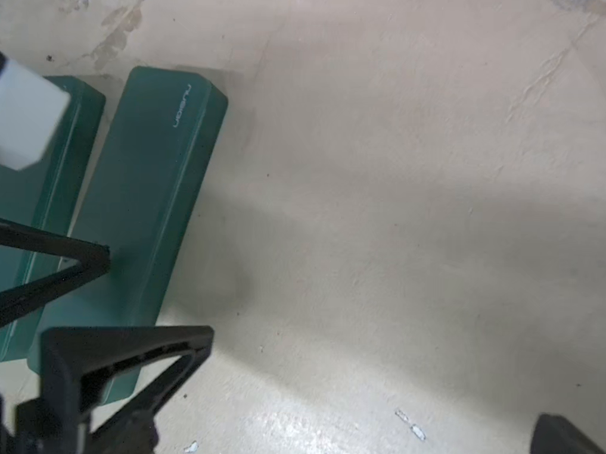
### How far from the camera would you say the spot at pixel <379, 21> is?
Roughly 9.4 in from the viewpoint.

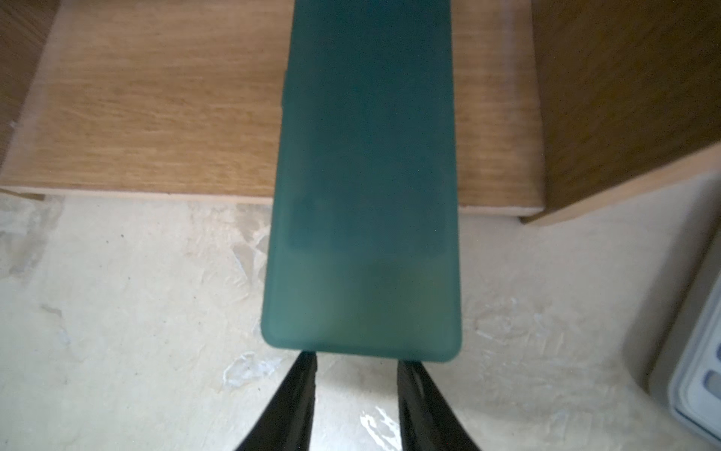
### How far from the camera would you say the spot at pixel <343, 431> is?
Roughly 4.8 in from the viewpoint.

